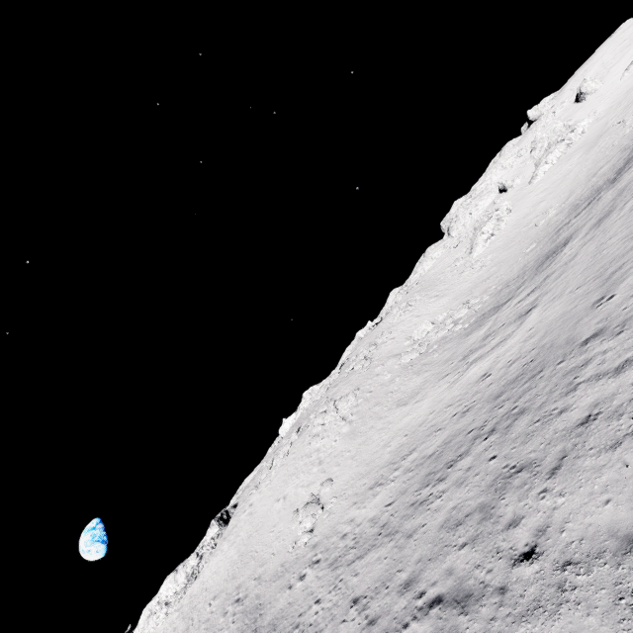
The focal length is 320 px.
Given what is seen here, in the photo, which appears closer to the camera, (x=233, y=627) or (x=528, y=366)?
(x=528, y=366)

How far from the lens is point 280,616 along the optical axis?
16.2m

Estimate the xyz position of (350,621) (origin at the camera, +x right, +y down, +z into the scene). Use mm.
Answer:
(1220, 10906, 11312)

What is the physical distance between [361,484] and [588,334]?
15.6 m

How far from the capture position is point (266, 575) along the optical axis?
70.1 feet

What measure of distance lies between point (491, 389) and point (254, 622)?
1844 cm

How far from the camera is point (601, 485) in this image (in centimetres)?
718

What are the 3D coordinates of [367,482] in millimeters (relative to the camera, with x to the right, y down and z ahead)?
(3307, 10755, 20547)

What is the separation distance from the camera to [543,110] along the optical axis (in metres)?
60.9

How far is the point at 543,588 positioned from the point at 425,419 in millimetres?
14451

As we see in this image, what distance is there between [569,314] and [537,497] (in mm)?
10313

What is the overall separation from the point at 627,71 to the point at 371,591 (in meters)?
70.2

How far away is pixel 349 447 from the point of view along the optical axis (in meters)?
26.9

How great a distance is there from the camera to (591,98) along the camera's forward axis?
4981cm

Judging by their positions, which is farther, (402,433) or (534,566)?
(402,433)

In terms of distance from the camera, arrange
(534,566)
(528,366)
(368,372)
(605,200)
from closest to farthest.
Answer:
(534,566)
(528,366)
(605,200)
(368,372)

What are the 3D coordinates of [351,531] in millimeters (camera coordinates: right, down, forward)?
(1915, 11735, 17266)

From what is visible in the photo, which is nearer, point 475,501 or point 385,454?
point 475,501

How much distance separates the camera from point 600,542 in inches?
247

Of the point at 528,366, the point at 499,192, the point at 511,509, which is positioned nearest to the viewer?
the point at 511,509

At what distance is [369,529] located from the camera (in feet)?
51.3

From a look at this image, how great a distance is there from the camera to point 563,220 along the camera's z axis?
31.7 m

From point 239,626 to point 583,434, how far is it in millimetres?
21699
